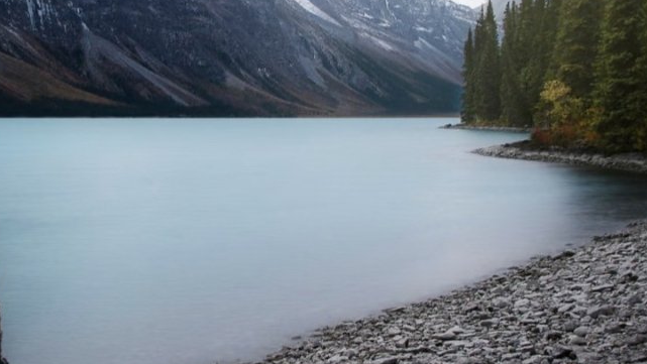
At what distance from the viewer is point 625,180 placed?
58049 mm

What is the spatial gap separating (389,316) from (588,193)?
3398 centimetres

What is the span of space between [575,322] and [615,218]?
80.9ft

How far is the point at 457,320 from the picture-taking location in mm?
18596

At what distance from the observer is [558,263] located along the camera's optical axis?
26.8 meters

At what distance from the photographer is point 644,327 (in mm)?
15889

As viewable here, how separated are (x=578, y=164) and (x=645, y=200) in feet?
93.8

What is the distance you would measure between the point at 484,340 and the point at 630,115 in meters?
57.9

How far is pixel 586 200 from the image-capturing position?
48.6 metres

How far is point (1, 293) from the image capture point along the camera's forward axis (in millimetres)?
24948

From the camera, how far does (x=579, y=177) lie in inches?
2447

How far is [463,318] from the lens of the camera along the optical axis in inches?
738

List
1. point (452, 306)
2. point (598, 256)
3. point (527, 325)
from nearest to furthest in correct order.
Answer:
1. point (527, 325)
2. point (452, 306)
3. point (598, 256)

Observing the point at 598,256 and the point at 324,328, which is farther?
the point at 598,256

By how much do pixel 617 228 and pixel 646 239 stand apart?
782cm

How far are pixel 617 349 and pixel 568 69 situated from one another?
6987 centimetres

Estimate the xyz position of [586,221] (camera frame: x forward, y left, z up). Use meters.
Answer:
(39.99, -11.49, -1.71)

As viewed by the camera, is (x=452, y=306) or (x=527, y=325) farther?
(x=452, y=306)

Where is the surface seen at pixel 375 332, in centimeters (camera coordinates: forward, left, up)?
(1860, -106, -316)

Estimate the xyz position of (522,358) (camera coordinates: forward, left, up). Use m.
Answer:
(14.45, -3.14, -2.82)

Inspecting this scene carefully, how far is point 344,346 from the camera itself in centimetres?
1735

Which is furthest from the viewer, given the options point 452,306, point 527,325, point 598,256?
point 598,256
